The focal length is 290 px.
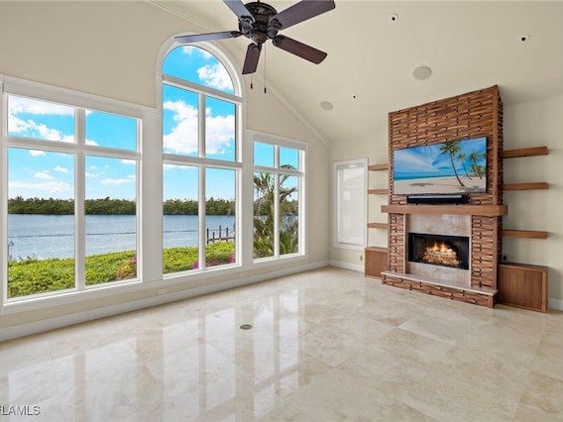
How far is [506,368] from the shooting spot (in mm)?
2866

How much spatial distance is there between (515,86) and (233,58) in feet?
16.0

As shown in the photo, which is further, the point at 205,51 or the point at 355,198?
the point at 355,198

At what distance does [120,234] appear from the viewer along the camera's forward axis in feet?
15.1

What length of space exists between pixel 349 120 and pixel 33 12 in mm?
5522

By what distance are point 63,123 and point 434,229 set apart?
627 centimetres

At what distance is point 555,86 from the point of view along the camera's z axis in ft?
14.2

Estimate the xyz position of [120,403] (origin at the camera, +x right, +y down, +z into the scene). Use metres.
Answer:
(-1.31, 1.58, 2.43)

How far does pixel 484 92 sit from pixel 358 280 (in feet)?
13.5

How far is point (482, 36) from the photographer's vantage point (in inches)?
158

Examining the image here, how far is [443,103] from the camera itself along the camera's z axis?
17.2ft

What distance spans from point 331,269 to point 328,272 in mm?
349

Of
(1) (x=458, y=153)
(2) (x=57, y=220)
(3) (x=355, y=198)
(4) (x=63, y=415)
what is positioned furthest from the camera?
(3) (x=355, y=198)

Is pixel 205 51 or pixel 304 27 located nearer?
pixel 304 27

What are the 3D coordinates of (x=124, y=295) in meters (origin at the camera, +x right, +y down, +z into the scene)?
(-2.37, 1.28, 4.50)

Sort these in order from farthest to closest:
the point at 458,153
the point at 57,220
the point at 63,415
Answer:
1. the point at 458,153
2. the point at 57,220
3. the point at 63,415

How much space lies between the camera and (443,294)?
5.04 meters

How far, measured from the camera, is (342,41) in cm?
480

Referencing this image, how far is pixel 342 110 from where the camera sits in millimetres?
6440

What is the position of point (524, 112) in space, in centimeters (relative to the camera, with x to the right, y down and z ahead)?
(406, -164, 478)

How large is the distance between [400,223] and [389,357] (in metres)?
3.35

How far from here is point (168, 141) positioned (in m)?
5.04
